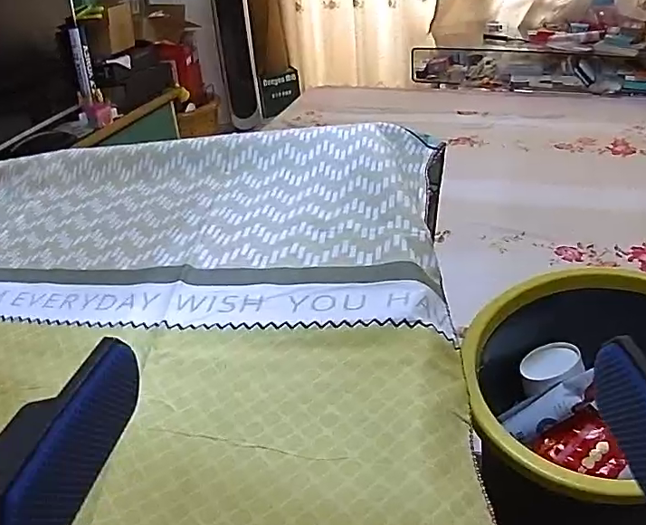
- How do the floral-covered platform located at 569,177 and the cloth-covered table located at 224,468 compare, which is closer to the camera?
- Going with the cloth-covered table.
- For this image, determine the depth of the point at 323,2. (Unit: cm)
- The camera is 278.8 cm from the point at 323,2.
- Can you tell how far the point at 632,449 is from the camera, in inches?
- 3.4 in or so.
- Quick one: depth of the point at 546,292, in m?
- 0.444 m from the camera.
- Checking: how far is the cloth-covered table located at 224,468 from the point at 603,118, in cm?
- It comes to 215.3 cm.
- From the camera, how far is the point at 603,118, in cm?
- Roughly 196.5 cm.
